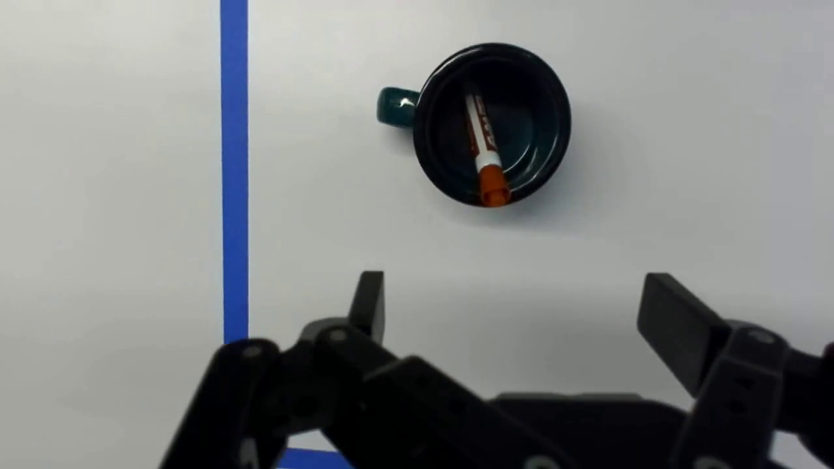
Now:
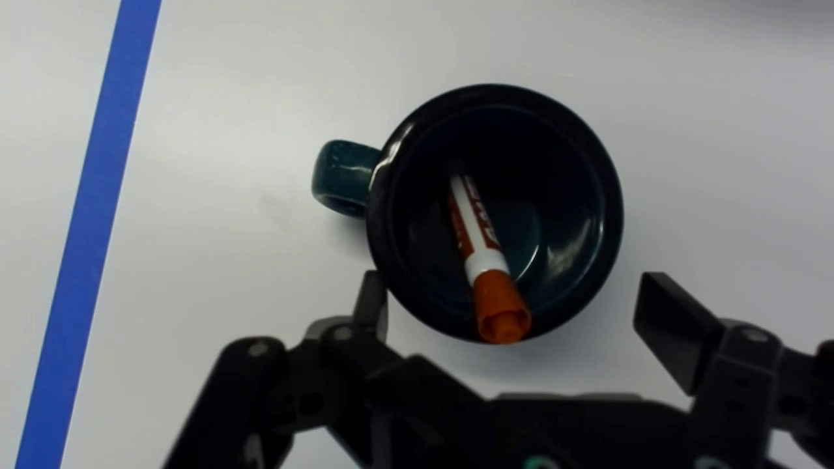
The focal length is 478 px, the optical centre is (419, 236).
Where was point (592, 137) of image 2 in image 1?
[554, 75]
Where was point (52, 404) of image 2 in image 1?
[230, 254]
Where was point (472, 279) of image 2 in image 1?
[478, 169]
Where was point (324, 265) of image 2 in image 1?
[386, 160]
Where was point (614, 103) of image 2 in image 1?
[594, 23]
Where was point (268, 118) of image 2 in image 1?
[338, 57]
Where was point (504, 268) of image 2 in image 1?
[498, 163]
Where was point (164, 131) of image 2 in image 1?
[268, 72]
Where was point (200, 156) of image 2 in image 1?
[295, 89]
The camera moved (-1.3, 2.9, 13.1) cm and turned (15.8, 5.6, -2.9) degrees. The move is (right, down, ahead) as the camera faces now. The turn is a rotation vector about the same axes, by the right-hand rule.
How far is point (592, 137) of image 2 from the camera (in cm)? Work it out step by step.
Match in image 1: (554, 75)
Lens distortion: small
With the camera's turn undone = (554, 75) rotated by (-15.8, -5.6, 2.9) degrees = (503, 220)
Shift in x = 503 - 592 = -89 px
Pixels from centre = 503 - 419 = 84 px
Depth = (focal length * move right - pixels from centre * move ahead) / shift = (478 * (-1.3) - 84 * 13.1) / (-89) = (-621.4 - 1100.4) / (-89) = -1721.8 / (-89) = 19.3 cm
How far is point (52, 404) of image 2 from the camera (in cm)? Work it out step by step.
Match in image 1: (230, 254)
Lens distortion: small
With the camera's turn undone = (230, 254) rotated by (-15.8, -5.6, 2.9) degrees = (158, 383)
Shift in x = 158 - 52 = 106 px
Pixels from centre = 158 - 419 = -261 px
Depth = (focal length * move right - pixels from centre * move ahead) / shift = (478 * (-1.3) - (-261) * 13.1) / 106 = (-621.4 - (-3419.1)) / 106 = 2797.7 / 106 = 26.4 cm
